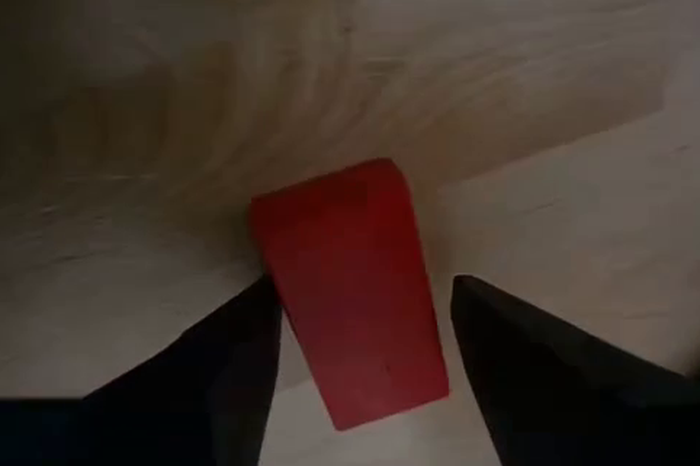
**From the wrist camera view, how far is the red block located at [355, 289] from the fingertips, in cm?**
1.9

